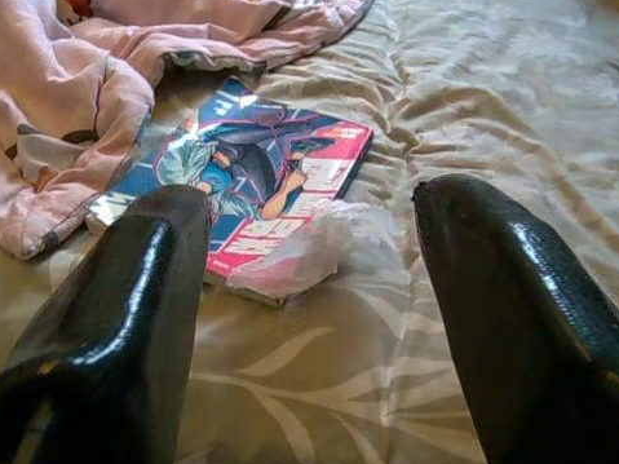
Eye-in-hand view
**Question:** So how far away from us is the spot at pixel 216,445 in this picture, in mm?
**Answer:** 313 mm

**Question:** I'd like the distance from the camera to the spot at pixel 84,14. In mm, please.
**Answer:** 556 mm

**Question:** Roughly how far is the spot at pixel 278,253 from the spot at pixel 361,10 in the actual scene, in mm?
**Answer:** 442 mm

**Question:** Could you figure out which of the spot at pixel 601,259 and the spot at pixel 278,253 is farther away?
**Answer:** the spot at pixel 601,259

